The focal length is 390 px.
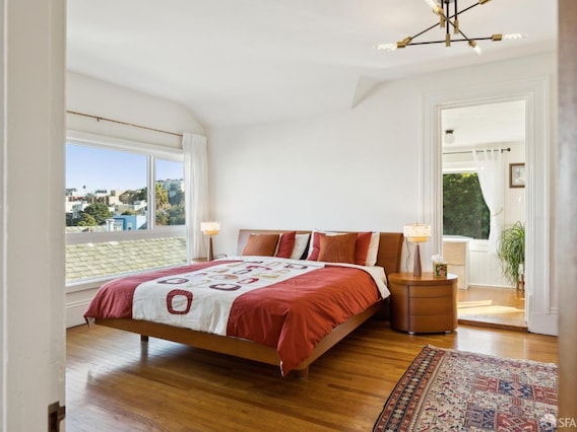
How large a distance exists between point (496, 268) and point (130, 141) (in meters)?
5.66

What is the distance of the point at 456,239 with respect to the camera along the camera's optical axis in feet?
20.3

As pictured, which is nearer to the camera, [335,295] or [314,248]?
[335,295]

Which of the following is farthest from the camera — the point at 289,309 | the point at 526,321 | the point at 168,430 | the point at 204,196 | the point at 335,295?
the point at 204,196

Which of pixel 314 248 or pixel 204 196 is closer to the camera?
pixel 314 248

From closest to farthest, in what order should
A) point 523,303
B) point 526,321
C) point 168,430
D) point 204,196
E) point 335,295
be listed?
point 168,430 → point 335,295 → point 526,321 → point 523,303 → point 204,196

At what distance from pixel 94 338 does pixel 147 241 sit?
66.2 inches

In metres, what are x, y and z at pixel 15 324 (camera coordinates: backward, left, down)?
(-0.67, 0.47, 0.19)

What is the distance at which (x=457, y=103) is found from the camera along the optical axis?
4.35 m

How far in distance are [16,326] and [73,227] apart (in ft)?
13.5

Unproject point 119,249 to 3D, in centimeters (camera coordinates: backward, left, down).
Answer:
(-485, 212, 43)

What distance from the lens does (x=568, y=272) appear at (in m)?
0.38

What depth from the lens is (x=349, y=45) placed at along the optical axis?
3.68 metres

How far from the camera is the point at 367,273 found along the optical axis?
4011 mm

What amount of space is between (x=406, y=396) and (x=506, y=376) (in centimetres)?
85

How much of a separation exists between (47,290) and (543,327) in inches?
175

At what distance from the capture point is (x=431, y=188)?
444cm

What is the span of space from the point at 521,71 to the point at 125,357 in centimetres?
470

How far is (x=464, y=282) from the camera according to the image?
5.99 meters

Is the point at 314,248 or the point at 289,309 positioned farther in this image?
the point at 314,248

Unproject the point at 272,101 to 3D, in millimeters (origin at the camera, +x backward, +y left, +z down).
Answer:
(-5138, 209, -1511)

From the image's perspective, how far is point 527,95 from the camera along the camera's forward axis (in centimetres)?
402

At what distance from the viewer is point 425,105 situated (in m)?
4.48
